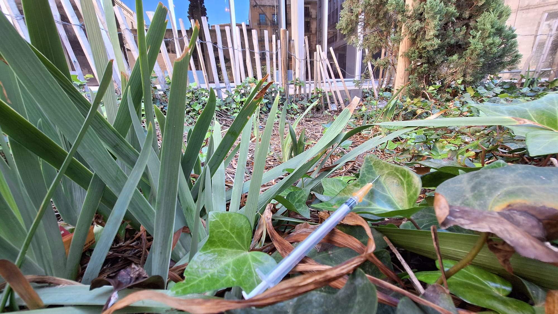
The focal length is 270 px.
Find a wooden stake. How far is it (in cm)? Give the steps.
Pixel: (211, 56)
Edge pixels: (203, 16), (221, 99)
Apparent size = sqrt((221 - 203)**2 + (99 - 16)**2) = 85 px
Real size ~ 58.8 cm
Distance = focal length * real size / apparent size = 270 * 58.8 / 85 = 186.8 cm
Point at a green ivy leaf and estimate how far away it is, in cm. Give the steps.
Pixel: (327, 302)
Edge pixels: (227, 312), (375, 292)
Apparent size = sqrt((375 - 227)**2 + (312 - 292)**2) = 149 px
Real size ~ 7.5 cm
Distance = focal length * real size / apparent size = 270 * 7.5 / 149 = 13.6 cm
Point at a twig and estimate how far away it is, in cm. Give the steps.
Pixel: (438, 254)
Edge pixels: (432, 225), (447, 290)
Apparent size = sqrt((447 - 432)**2 + (290 - 225)**2) = 67 px
Real size ~ 3.5 cm
Distance = focal length * real size / apparent size = 270 * 3.5 / 67 = 14.1 cm
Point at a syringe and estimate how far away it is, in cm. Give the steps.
Pixel: (308, 243)
Edge pixels: (245, 298), (378, 176)
Apparent size = sqrt((378 - 245)**2 + (298 - 176)**2) = 180 px
Real size ~ 11.0 cm
Distance = focal length * real size / apparent size = 270 * 11.0 / 180 = 16.5 cm
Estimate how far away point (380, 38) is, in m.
1.728
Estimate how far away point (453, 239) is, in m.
0.156
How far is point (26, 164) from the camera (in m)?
0.183
